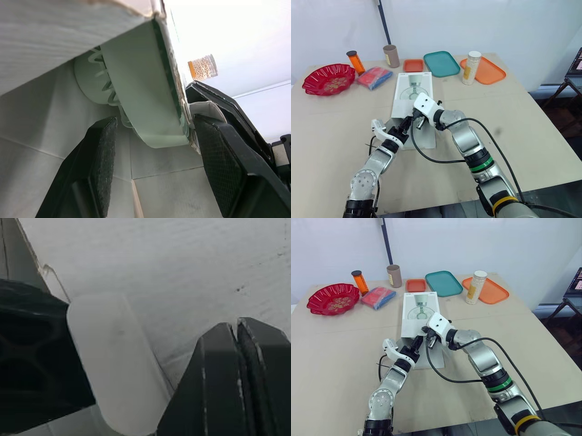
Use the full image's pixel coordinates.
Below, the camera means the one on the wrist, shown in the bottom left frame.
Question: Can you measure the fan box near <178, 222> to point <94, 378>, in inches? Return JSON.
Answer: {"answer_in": 2.3}

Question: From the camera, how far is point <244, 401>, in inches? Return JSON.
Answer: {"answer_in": 2.7}

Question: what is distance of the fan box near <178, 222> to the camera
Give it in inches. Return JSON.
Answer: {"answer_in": 4.9}

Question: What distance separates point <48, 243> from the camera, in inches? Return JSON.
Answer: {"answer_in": 4.4}

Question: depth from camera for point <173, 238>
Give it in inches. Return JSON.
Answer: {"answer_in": 4.8}

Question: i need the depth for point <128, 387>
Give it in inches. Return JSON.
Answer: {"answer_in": 3.5}

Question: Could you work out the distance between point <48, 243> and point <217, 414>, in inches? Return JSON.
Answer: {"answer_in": 2.7}

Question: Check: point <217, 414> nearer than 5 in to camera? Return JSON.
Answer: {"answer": true}

